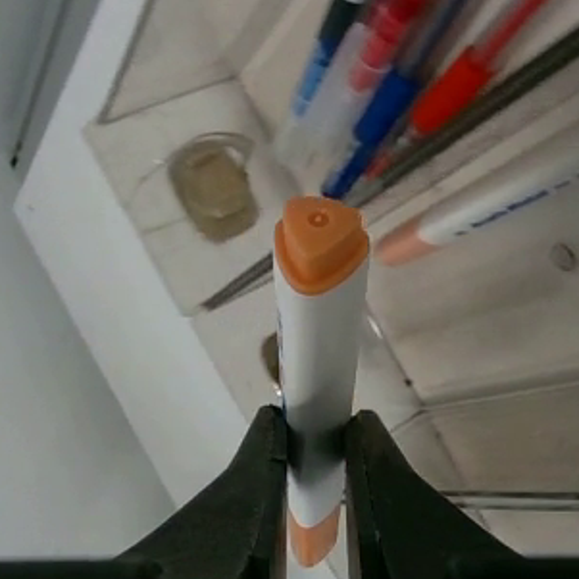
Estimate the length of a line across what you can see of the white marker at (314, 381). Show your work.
True size ≈ 1.3 cm
Edges: (279, 381), (354, 381)
Size in pixels = 354 − 279 = 75 px
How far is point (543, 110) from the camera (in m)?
0.19
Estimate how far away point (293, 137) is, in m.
0.27
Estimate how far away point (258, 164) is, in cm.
29.8
